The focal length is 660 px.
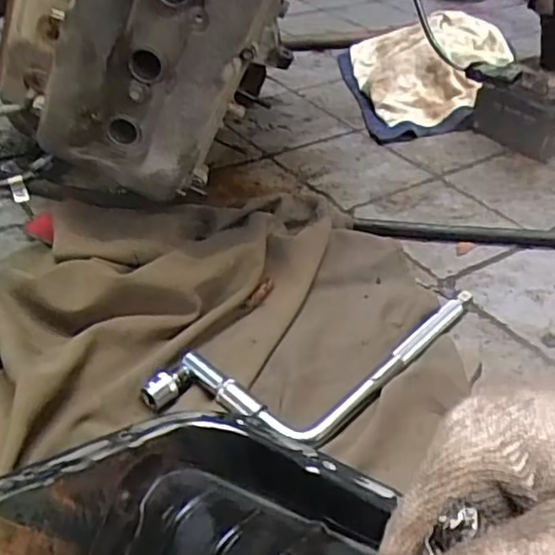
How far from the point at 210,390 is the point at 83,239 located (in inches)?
8.05

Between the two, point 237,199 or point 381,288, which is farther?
point 237,199

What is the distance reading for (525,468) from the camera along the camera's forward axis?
173 mm

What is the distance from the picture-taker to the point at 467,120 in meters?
0.888

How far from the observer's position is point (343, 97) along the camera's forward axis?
3.092 ft

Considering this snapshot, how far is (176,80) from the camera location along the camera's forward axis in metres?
0.545

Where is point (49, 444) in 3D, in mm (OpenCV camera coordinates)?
(-162, 119, 464)

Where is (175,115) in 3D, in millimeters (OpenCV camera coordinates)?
(-88, -138, 564)

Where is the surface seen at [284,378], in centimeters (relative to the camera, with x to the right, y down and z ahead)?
(0.6, 8.1, 53.5)

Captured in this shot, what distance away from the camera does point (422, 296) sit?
62.2cm

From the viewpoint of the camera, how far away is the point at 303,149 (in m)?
0.838

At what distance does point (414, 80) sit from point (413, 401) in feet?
1.754

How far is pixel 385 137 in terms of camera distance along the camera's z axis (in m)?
0.854

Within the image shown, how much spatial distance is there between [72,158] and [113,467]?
336 mm

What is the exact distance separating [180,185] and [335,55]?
0.506 m

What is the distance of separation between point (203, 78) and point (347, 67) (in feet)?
1.658

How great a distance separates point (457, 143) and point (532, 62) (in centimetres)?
12.9

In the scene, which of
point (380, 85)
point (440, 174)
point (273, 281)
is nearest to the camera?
point (273, 281)

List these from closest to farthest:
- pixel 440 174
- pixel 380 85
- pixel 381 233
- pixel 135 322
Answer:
pixel 135 322 < pixel 381 233 < pixel 440 174 < pixel 380 85

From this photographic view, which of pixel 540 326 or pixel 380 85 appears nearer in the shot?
pixel 540 326

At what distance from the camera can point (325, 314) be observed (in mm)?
610

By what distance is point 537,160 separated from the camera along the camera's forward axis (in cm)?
86.4
